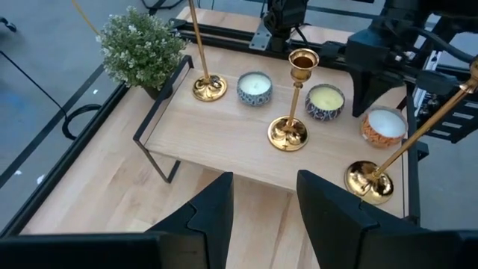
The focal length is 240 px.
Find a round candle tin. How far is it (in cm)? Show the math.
Position in the image: (255, 89)
Opposite edges: (237, 89), (272, 89)
Size in the image = 272 − 237 = 35 px
Actual size ≈ 6.0 cm
Distance from the camera = focal length × actual size ÷ size in the image = 240 × 6.0 ÷ 35 = 41.1 cm
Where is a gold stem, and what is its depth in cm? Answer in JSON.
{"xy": [199, 40], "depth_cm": 37.5}
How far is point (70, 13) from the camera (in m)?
2.601
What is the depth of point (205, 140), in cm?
40.9
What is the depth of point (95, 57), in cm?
219.2
